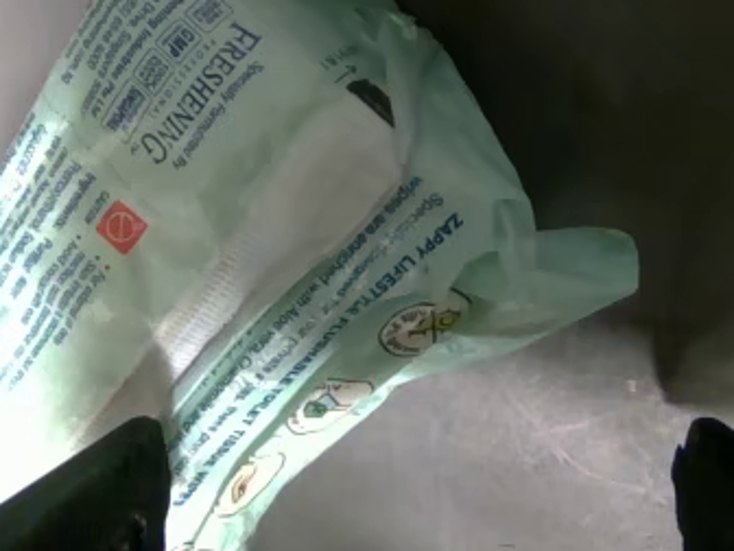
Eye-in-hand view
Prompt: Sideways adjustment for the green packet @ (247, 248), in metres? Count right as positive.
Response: -0.020

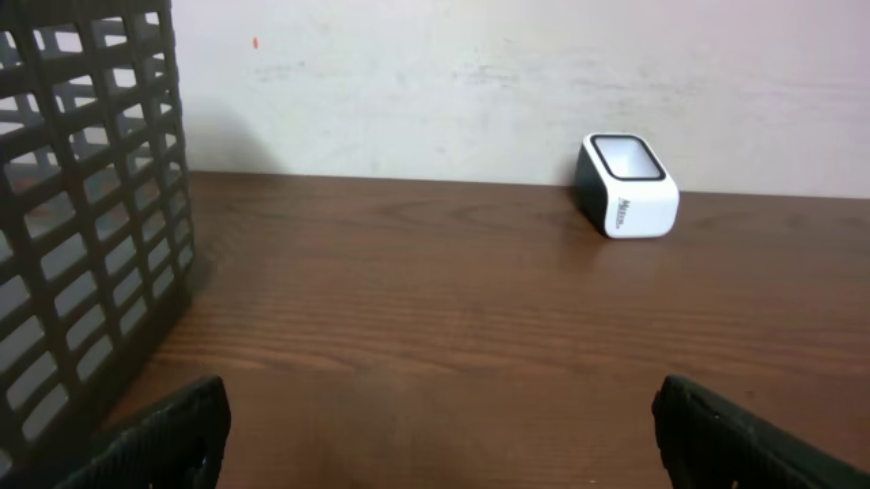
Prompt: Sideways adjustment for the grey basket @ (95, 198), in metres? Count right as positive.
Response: -0.186

